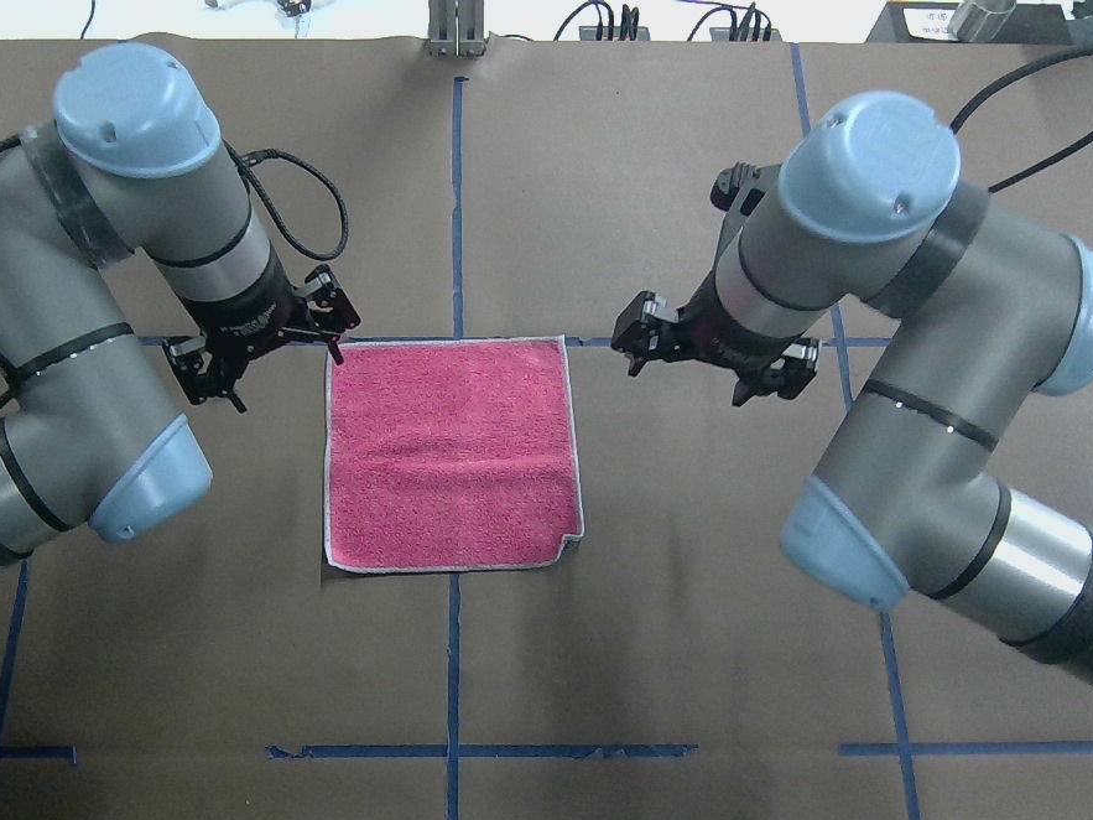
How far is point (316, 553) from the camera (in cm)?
81.6
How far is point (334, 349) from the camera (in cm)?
73.4
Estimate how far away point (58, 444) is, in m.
0.477
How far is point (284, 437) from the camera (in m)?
0.858
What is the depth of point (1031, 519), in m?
0.459
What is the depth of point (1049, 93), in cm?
102.3
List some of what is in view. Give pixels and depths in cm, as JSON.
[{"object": "aluminium frame post", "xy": [454, 27], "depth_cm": 98.9}, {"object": "black tray under cup", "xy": [900, 22], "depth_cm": 110.1}, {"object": "silver metal cup", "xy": [974, 21], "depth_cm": 107.7}]
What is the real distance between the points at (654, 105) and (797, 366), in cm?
50.0
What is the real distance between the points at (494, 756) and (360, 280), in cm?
49.9
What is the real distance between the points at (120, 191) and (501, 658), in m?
0.504
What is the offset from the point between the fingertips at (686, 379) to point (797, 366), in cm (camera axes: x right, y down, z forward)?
6.0, -0.3, -9.4
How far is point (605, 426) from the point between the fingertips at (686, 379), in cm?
13.9
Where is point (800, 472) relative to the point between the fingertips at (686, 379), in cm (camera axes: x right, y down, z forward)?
13.9, 8.3, 11.1
